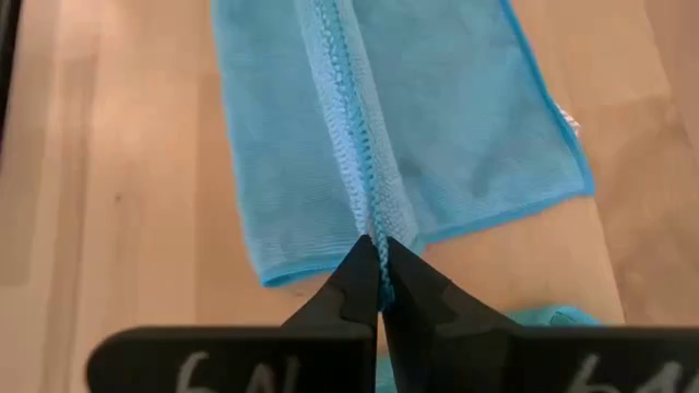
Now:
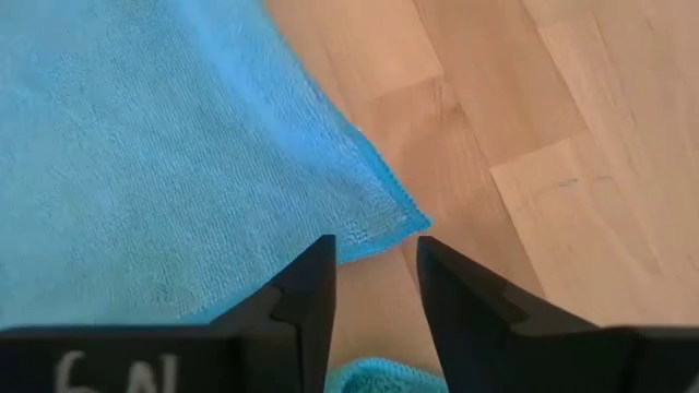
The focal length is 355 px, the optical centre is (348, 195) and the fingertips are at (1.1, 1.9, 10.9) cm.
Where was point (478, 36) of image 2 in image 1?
out of view
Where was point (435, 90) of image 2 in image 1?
[661, 112]
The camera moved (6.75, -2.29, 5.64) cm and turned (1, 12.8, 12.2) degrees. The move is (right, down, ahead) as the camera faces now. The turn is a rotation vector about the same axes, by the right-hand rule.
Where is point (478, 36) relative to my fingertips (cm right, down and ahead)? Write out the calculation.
Match in image 1: out of view, so can't triangulate
Depth ≈ 16.3 cm
Right of the camera = (x - centre x) × depth / focal length = (478 - 348) × 16.3 / 355 = 6.0 cm
Down from the camera = (y - centre y) × depth / focal length = (36 - 195) × 16.3 / 355 = -7.3 cm
From the fingertips = (right, down, depth) - fingertips = (6.0, -7.3, 16.3) - (1.1, 1.9, 10.9) = (4.9, -9.2, 5.4) cm
Would the fingertips close on that exact spot? no
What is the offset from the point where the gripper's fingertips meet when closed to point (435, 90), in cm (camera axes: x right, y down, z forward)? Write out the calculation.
Match in image 1: (661, 112)
Lens distortion: small
Corrected for the turn = (661, 112) rotated by (-1, -12.8, -12.2) degrees = (522, 82)
Disparity in x = 522 - 435 = 87 px
Pixels from centre = 522 - 348 = 174 px
Depth = (focal length × move right - pixels from centre × move ahead) / disparity = (355 × 6.75 - 174 × 5.64) / 87 = (2396.25 - 981.36) / 87 = 1414.89 / 87 = 16.3 cm
Right of the camera = (x - centre x) × depth / focal length = (435 - 348) × 16.3 / 355 = 4.0 cm
Down from the camera = (y - centre y) × depth / focal length = (90 - 195) × 16.3 / 355 = -4.8 cm
From the fingertips = (right, down, depth) - fingertips = (4.0, -4.8, 16.3) - (1.1, 1.9, 10.9) = (2.9, -6.7, 5.4) cm
Would the fingertips close on that exact spot? no
